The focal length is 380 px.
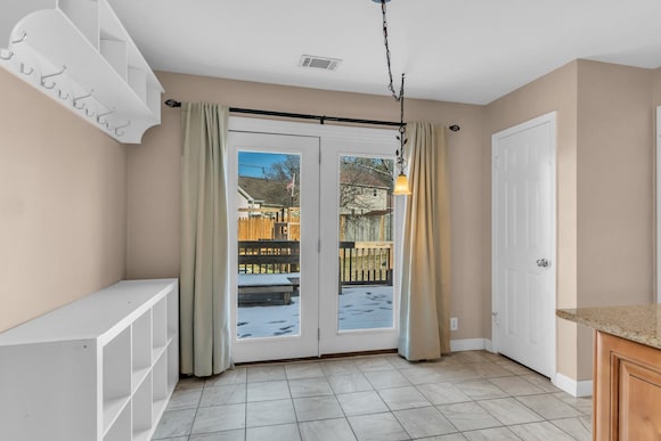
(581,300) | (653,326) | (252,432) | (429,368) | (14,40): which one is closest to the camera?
(653,326)

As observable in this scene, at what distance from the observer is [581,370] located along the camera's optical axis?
2.85 metres

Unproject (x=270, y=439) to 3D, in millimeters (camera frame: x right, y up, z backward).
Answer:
(-359, -1313, -2275)

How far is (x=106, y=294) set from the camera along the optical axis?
2.45 metres

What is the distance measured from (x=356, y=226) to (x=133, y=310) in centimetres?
221

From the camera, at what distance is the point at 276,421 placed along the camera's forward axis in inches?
98.0

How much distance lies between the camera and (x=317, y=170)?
142 inches

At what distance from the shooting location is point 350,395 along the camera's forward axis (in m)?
2.85

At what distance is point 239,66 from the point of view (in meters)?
3.17

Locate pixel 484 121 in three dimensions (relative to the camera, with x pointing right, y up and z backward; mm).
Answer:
(1642, 1055, -4035)

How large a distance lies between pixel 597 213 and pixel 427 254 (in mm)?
1412

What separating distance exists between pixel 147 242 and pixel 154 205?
31 centimetres

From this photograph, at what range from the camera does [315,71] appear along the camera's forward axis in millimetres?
3244

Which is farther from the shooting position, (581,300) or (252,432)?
(581,300)

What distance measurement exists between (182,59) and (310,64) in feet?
3.31

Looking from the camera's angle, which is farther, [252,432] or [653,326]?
[252,432]

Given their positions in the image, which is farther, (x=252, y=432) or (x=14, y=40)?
(x=252, y=432)

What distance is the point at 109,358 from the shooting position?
192 centimetres

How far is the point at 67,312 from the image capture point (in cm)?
196

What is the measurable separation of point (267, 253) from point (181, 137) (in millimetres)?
1245

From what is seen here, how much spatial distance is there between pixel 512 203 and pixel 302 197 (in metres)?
2.00

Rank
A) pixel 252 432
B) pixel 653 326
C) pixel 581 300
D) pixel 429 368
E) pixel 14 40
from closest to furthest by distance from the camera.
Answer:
pixel 653 326 → pixel 14 40 → pixel 252 432 → pixel 581 300 → pixel 429 368

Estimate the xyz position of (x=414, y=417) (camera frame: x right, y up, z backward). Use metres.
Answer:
(0.56, -1.32, -2.53)
